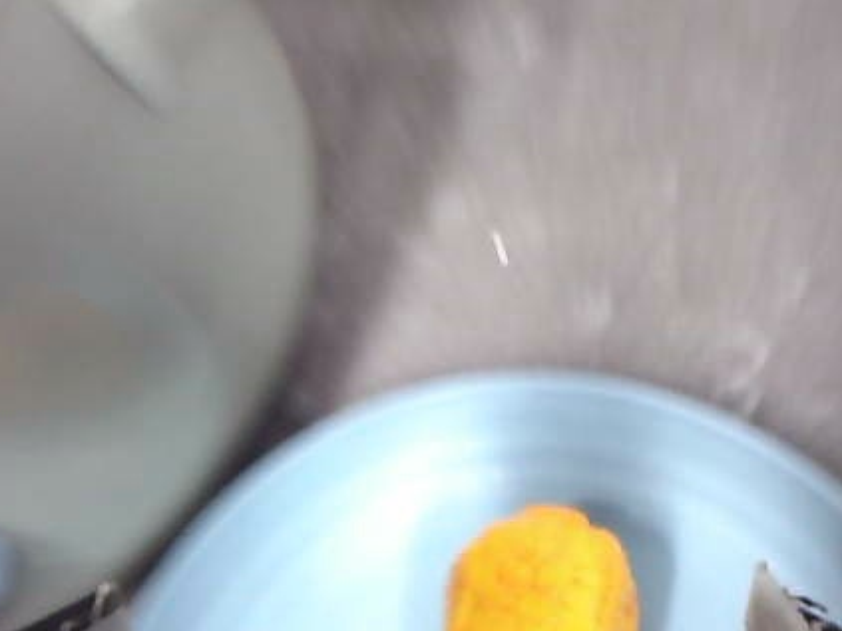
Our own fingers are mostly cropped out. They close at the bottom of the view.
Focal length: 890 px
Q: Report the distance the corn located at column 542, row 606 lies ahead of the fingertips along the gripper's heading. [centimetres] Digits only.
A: 4.5
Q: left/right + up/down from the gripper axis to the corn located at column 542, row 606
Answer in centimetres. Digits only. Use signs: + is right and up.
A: 2.0, -2.7
